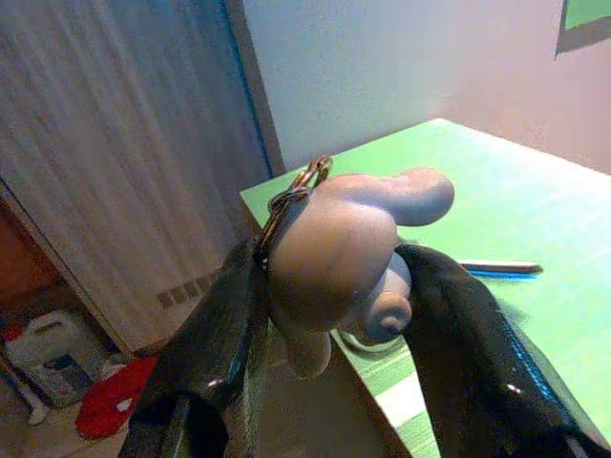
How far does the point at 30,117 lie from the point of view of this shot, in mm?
710

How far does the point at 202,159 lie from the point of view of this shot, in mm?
844

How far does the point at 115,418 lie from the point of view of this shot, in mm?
915

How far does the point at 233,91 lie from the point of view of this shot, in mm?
802

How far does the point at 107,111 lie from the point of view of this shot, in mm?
745

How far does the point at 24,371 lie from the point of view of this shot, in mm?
923

